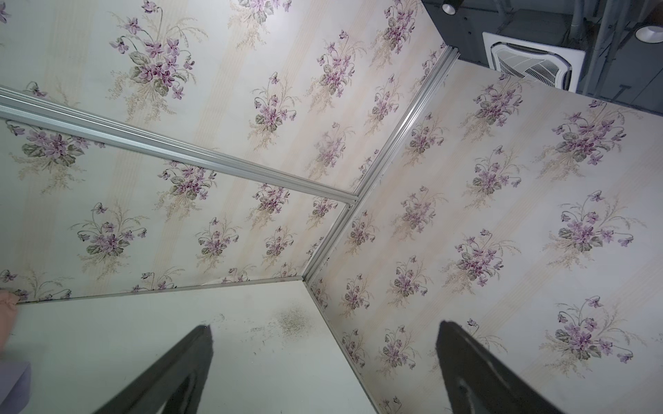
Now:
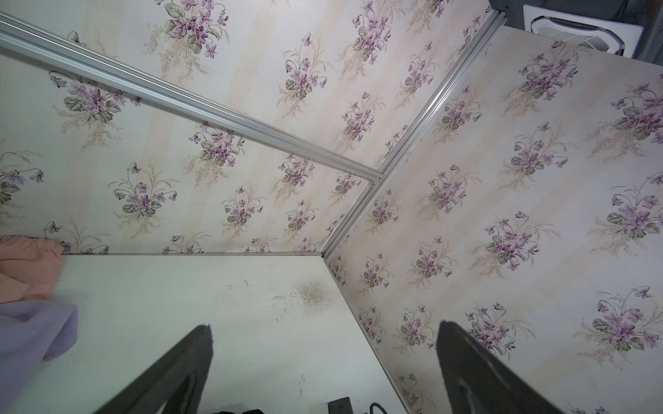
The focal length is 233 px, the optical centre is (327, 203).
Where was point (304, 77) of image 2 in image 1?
[273, 111]
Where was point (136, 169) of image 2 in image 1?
[101, 209]
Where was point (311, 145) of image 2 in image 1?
[283, 174]
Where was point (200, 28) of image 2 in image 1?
[166, 73]
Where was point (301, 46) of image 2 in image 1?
[269, 84]
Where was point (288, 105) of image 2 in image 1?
[259, 138]
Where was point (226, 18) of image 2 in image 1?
[192, 62]
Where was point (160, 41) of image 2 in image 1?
[125, 87]
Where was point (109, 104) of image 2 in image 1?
[71, 147]
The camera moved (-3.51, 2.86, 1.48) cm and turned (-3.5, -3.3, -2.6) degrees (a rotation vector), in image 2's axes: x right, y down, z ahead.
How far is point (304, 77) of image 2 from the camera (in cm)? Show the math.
Match in image 1: (273, 111)
Lens distortion: small, but non-square pixels can throw off triangulation
Estimated depth: about 55.6 cm
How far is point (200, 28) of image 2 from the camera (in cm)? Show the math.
Match in image 1: (166, 73)
Lens distortion: small, but non-square pixels can throw off triangulation
Estimated depth: about 41.8 cm
